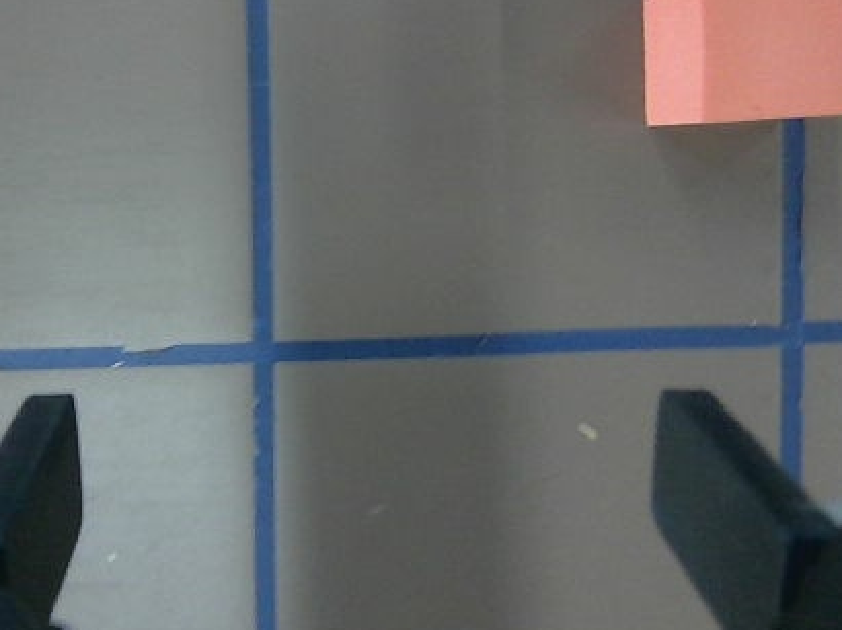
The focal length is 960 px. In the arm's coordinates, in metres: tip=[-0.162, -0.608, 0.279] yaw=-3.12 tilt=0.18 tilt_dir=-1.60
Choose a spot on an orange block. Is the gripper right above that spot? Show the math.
Orange block: pixel (752, 40)
Spot straight below the gripper: (331, 251)
Offset right in the picture ~ 0.165 m
Offset up in the picture ~ 0.086 m
Picture right, in the arm's axes = (cos(yaw), sin(yaw)) = (cos(-3.12), sin(-3.12)) = (-1.000, -0.022)
Picture up, in the arm's axes = (-sin(yaw), cos(yaw)) = (0.022, -1.000)
Move = offset right * picture right + offset up * picture up = 0.165 * (-1.000, -0.022) + 0.086 * (0.022, -1.000) = (-0.163, -0.090) m
Target = tip + move = (-0.162, -0.608) + (-0.163, -0.090) = (-0.325, -0.698) m
Distance to move = sqrt((-0.163)**2 + (-0.090)**2) = 0.186 m
Lined up (within 0.02 m)? 0.186 >= 0.02, so no
